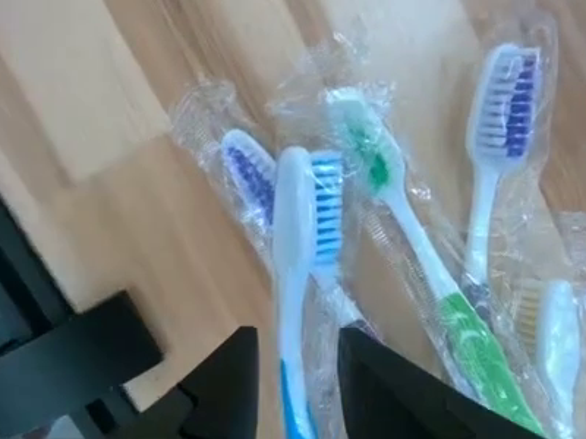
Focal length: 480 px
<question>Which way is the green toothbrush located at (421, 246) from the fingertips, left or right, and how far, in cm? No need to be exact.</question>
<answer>4 right</answer>
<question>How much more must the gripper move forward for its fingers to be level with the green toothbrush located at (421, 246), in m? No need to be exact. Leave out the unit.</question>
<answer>0.04</answer>
